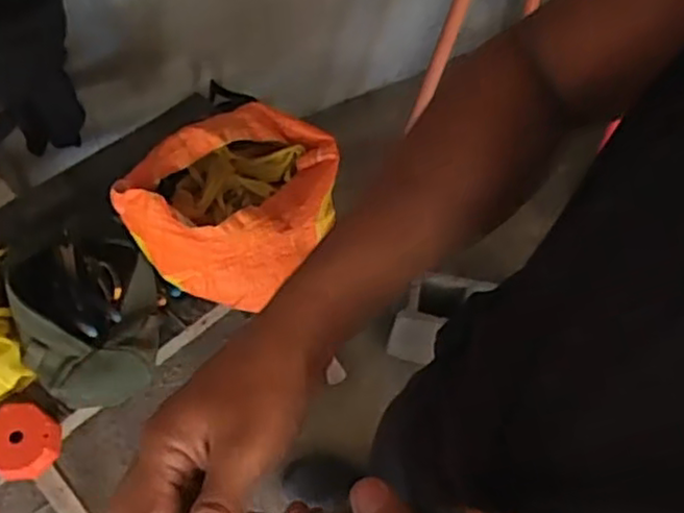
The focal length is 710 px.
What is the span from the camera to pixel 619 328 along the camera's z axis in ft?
0.944

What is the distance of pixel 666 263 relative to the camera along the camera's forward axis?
0.873 ft

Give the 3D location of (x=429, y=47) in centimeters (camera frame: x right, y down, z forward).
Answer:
(25.0, -59.9, 202.6)

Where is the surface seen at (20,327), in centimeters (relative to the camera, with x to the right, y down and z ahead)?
(-47.1, 10.5, 103.4)

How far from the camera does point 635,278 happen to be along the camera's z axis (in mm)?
281

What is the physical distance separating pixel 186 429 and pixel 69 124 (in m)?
1.076

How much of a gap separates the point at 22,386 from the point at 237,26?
855mm

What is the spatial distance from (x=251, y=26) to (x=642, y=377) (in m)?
1.408

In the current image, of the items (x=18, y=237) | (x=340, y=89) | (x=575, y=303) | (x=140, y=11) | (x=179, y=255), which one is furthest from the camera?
(x=340, y=89)

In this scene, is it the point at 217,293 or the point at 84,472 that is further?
the point at 84,472

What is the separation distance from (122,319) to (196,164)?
265mm

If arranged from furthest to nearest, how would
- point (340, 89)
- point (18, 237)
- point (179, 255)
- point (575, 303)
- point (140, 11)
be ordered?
point (340, 89) → point (140, 11) → point (18, 237) → point (179, 255) → point (575, 303)

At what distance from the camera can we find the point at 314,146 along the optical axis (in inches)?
44.52

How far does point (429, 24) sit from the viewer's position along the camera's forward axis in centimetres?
195.2

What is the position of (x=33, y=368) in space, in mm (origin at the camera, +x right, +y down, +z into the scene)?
(-450, 164, 1032)

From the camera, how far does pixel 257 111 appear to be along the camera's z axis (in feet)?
3.627

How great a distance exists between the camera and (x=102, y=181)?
4.199 ft

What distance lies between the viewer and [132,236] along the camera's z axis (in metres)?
1.064

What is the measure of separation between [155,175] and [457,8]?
2.249 feet

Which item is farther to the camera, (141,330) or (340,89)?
(340,89)

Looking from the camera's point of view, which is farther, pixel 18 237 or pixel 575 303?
pixel 18 237

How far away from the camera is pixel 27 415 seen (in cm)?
103.8

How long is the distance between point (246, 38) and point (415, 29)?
0.576m
